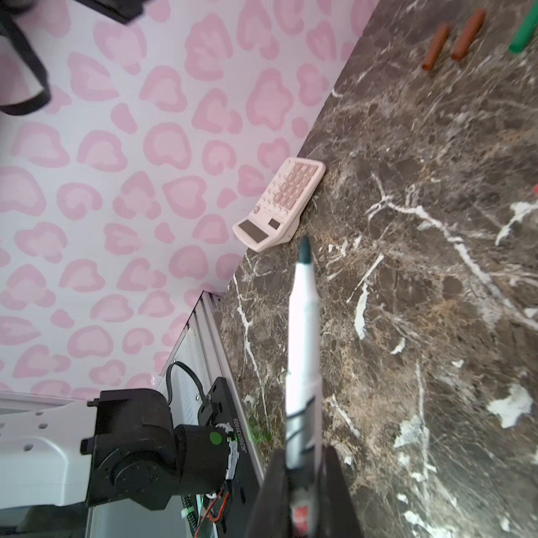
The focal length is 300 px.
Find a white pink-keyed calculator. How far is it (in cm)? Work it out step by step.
Position in the image: (268, 228)
Edges: (249, 247), (318, 161)
Apparent span = √((318 - 249)² + (247 - 161)²) = 110 px
Real span ≈ 14.4 cm
Depth = focal length · real span / apparent span = 300 · 14.4 / 110 = 39.3 cm
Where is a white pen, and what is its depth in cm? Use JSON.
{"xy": [304, 395], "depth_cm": 7.5}
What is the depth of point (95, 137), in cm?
44.8
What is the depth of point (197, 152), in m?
0.511
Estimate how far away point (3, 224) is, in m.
0.442
